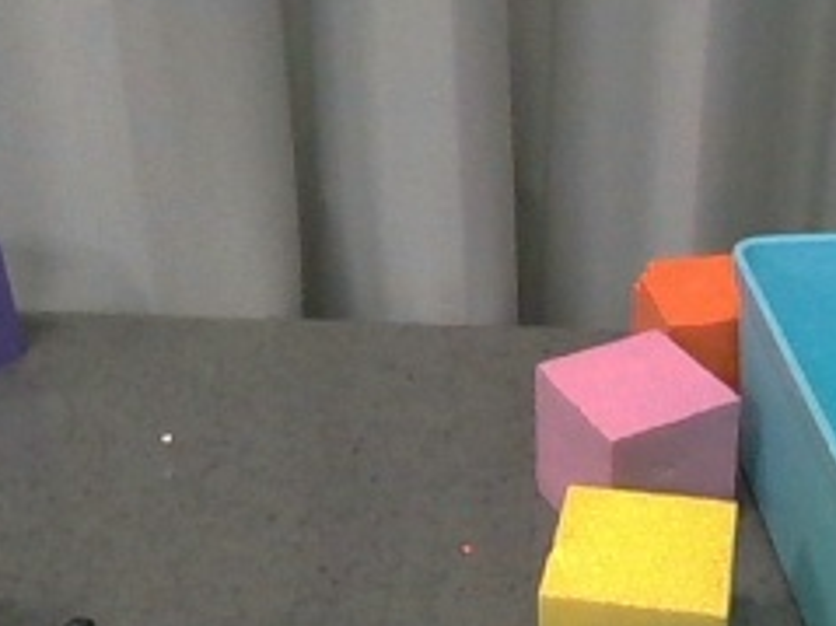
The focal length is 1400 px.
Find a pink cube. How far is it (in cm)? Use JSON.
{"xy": [631, 414], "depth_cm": 51.2}
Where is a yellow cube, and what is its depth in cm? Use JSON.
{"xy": [641, 564], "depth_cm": 43.2}
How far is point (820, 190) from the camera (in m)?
0.72
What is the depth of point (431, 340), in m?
0.68
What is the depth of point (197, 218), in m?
0.67
